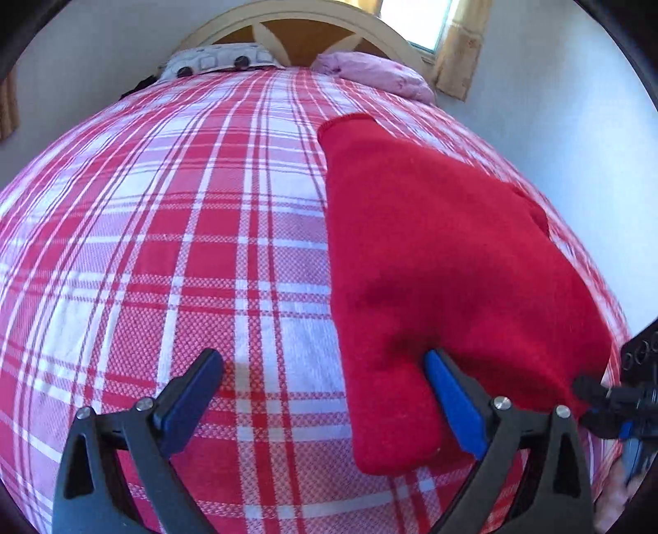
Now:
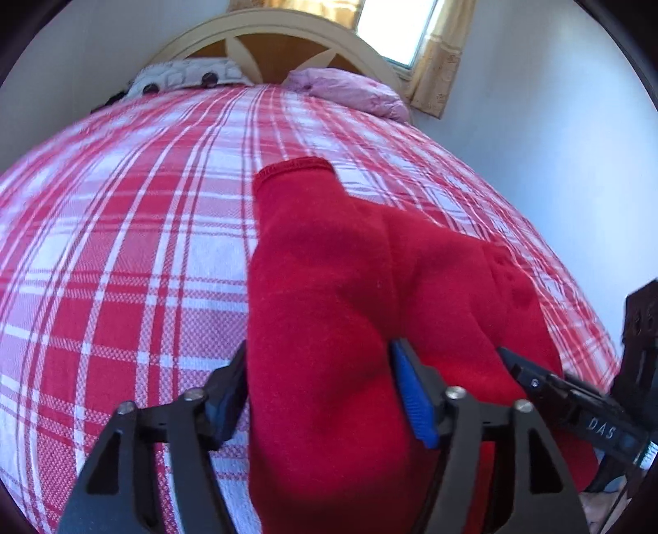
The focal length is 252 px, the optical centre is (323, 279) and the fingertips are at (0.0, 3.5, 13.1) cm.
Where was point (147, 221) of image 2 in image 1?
[229, 162]
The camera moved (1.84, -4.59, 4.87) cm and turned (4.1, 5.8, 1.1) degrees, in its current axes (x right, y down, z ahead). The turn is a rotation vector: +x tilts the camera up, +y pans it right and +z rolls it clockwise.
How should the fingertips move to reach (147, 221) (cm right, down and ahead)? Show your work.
Match in image 1: (229, 162)
Lens distortion: too large to triangulate
Depth ≈ 13.6 cm
Right of the camera ≈ -11.9 cm
Down from the camera ≈ -3.9 cm
From the fingertips = (right, down, depth) − fingertips = (-11.9, -3.9, 13.6) − (0.0, 3.5, 13.1) = (-11.9, -7.4, 0.5) cm
If I closed now, would that point be between the fingertips? no
